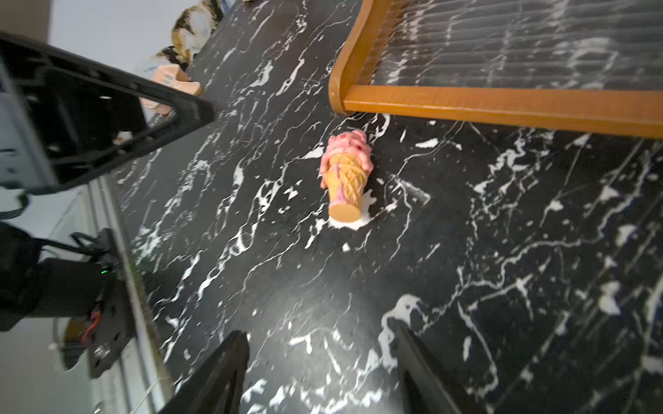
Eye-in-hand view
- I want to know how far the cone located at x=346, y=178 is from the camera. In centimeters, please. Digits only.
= 15.9
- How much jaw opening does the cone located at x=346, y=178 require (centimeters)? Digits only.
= 2.6
